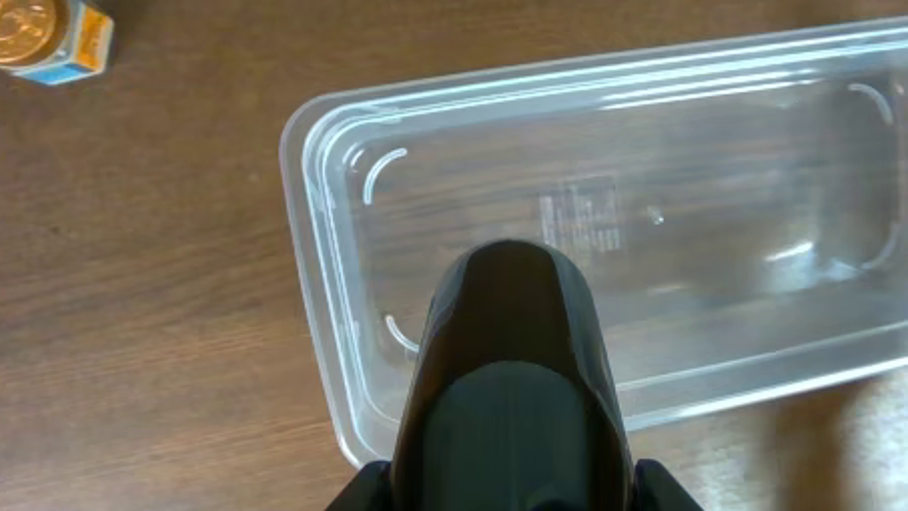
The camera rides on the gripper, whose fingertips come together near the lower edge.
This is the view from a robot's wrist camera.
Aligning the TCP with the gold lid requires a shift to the left.
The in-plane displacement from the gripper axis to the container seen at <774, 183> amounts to 13.4 cm to the right and 4.0 cm down.
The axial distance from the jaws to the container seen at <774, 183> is 25.9 cm.
